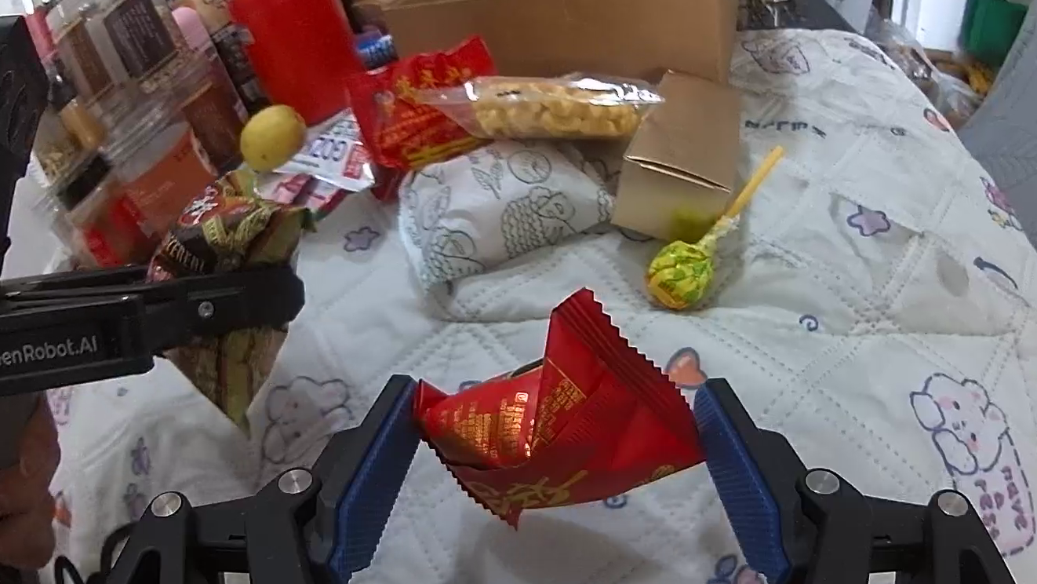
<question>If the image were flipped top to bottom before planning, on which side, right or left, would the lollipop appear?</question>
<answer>right</answer>
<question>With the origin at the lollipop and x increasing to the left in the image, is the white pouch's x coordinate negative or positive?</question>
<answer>positive</answer>
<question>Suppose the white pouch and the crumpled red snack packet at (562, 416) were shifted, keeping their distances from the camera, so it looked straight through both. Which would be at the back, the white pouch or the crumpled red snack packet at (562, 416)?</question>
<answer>the white pouch</answer>
